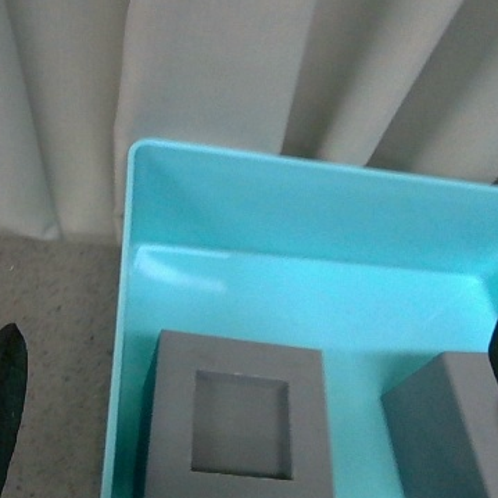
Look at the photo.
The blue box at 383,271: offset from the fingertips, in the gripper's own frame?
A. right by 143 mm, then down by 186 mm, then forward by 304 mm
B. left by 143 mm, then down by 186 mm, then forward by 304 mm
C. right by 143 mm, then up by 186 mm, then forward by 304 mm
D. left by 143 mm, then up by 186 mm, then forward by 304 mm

A

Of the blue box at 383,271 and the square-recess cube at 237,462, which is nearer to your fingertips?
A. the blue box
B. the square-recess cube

B

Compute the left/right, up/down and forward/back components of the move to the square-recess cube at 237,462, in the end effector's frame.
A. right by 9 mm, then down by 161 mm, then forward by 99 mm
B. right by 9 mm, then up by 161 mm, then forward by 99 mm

A

